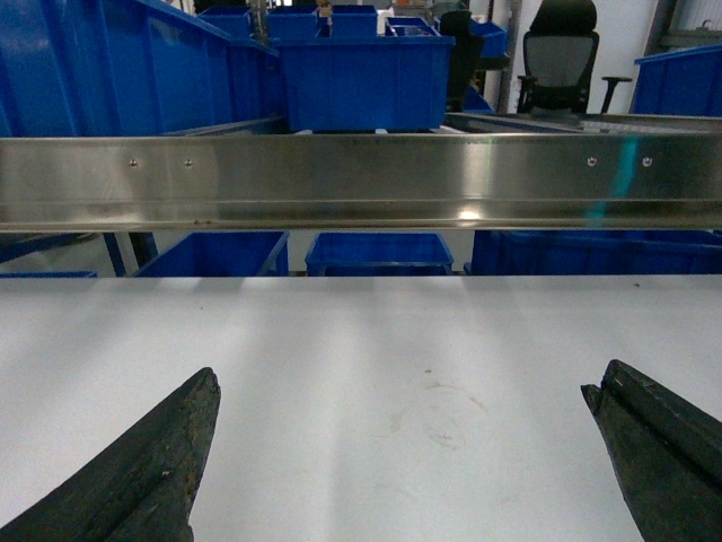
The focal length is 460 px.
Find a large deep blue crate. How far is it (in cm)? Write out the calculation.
Pixel: (346, 84)
Opposite edges: (284, 85), (445, 82)
Apparent size = √((445 − 284)² + (85 − 82)²) = 161 px
Real size ≈ 31.8 cm
Distance = focal length × real size / apparent size = 460 × 31.8 / 161 = 90.9 cm
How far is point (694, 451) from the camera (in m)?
0.076
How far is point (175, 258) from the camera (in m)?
1.389
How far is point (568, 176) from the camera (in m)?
0.469
